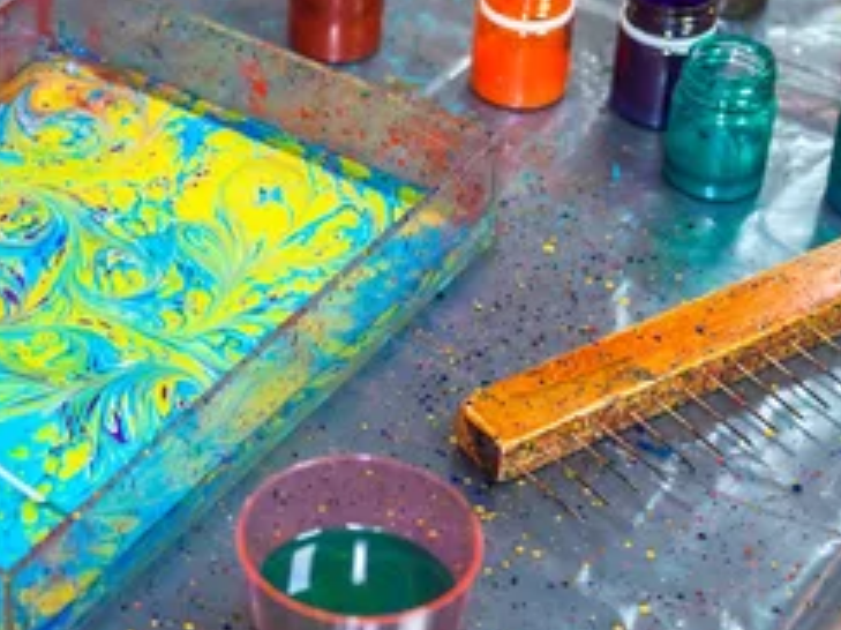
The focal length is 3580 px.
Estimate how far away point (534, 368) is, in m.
1.25
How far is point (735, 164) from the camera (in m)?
1.34
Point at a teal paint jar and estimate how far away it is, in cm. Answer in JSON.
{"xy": [721, 119], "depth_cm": 132.7}
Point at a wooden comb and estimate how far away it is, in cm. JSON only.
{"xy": [700, 347], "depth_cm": 125.4}
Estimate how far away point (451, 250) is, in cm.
130.6
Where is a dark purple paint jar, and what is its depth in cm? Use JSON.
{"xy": [659, 43], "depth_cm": 136.5}
